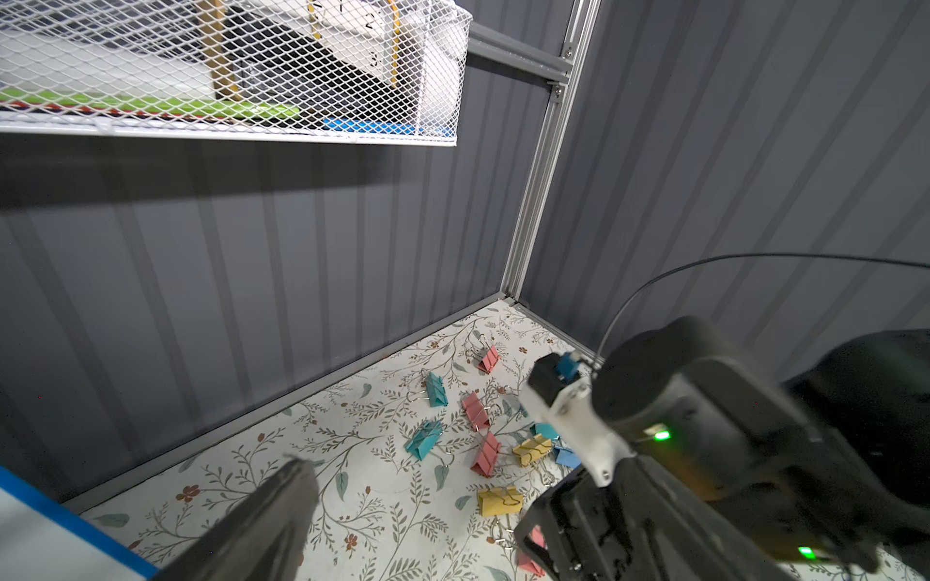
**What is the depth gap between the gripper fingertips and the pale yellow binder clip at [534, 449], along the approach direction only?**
24.1 centimeters

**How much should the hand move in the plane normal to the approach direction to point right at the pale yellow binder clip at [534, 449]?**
Right 9.5 centimeters, down 29.2 centimeters

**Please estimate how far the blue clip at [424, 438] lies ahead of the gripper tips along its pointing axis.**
23.9 centimeters

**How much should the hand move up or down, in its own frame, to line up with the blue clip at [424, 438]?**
Down 27.1 centimeters

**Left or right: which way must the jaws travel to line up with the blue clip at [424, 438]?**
Left

